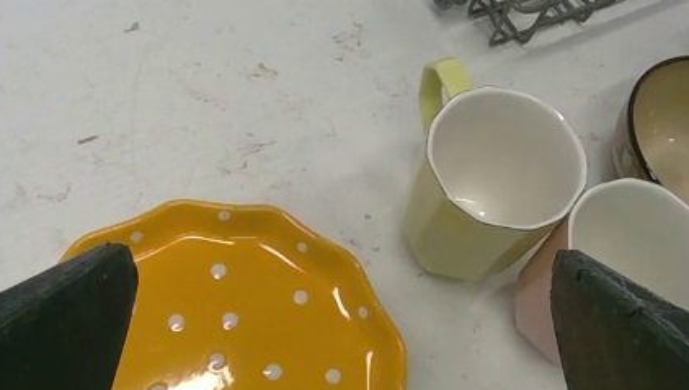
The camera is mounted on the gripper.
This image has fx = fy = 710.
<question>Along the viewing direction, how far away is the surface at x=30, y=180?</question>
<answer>Around 43.7 cm.</answer>
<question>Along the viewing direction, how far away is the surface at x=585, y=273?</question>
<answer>Around 12.5 cm.</answer>
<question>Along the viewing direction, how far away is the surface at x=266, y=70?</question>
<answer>Around 49.2 cm.</answer>
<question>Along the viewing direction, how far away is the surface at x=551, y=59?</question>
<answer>Around 52.9 cm.</answer>
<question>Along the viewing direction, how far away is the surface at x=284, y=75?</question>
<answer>Around 49.2 cm.</answer>
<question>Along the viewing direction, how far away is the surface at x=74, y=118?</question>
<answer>Around 45.8 cm.</answer>
